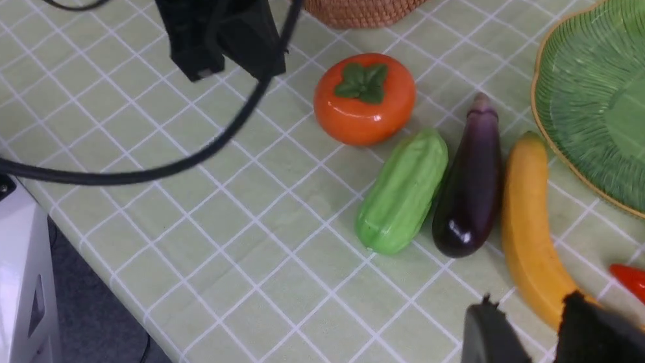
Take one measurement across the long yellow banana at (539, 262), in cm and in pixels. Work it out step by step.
Physical size ≈ 15.1 cm
Edge pixels: (512, 147), (555, 330)
Size in the image = √((555 - 512)² + (330 - 147)²) = 188 px
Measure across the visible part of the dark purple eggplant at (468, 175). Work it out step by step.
Physical size ≈ 4.4 cm
Edge pixels: (447, 169), (502, 186)
Size in the image = √((502 - 447)² + (186 - 169)²) = 58 px
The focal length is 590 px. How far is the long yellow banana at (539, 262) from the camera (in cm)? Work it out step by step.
Distance = focal length × physical size / size in the image = 590 × 15.1 / 188 = 47.4 cm
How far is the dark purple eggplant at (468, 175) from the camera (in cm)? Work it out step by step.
Distance = focal length × physical size / size in the image = 590 × 4.4 / 58 = 44.8 cm
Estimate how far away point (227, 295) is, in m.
0.479
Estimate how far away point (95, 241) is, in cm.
51.9
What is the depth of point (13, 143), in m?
0.583
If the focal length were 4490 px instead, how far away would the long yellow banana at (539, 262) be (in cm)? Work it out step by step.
Distance = focal length × physical size / size in the image = 4490 × 15.1 / 188 = 360.6 cm
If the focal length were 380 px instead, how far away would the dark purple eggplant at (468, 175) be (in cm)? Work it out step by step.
Distance = focal length × physical size / size in the image = 380 × 4.4 / 58 = 28.8 cm
